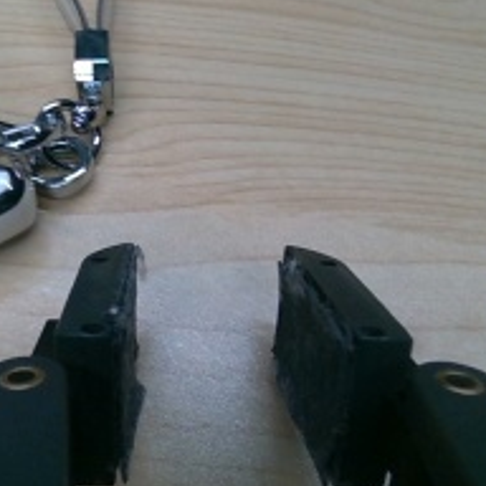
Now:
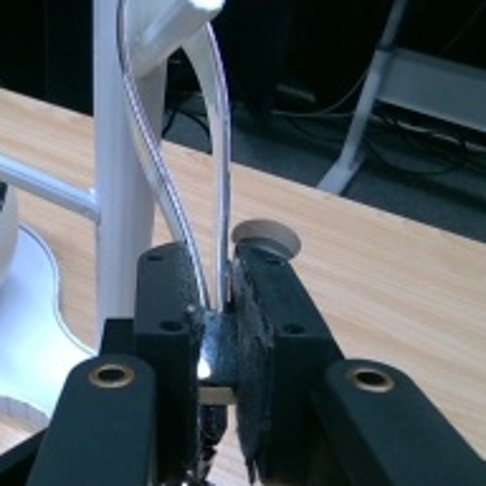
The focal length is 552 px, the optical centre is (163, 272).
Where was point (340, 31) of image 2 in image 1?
out of view
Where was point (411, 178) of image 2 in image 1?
out of view
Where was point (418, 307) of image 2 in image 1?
out of view
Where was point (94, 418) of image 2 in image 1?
on the gripper
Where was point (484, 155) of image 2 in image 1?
out of view
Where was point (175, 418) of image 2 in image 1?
on the gripper
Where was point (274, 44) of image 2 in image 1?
out of view
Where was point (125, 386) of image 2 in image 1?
on the gripper
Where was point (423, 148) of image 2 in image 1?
out of view
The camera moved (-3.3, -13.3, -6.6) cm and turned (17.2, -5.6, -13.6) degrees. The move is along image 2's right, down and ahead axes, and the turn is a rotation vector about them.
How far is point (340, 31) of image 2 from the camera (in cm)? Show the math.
Same point in image 1: out of view, so can't triangulate
Depth ≈ 182.4 cm
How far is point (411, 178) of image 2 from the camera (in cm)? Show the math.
Same point in image 1: out of view, so can't triangulate
Depth ≈ 172.5 cm
